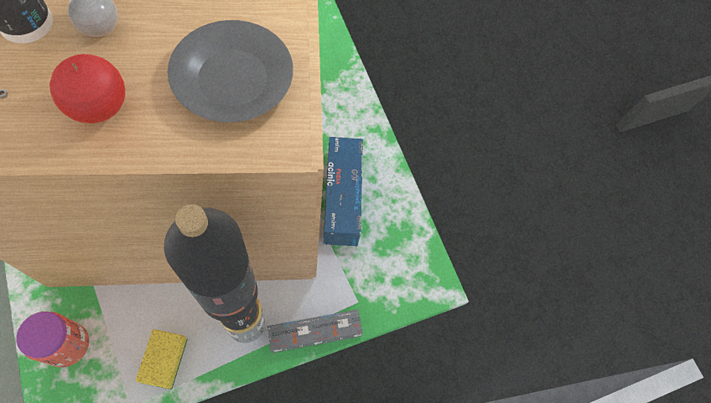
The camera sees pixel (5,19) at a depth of 66.4 centimetres.
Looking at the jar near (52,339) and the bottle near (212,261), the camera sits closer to the bottle.
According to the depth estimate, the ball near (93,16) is 67.3 centimetres from the camera.
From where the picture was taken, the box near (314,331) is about 103.1 centimetres away.
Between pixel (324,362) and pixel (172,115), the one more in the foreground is pixel (172,115).
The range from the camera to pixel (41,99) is 67.5 centimetres.
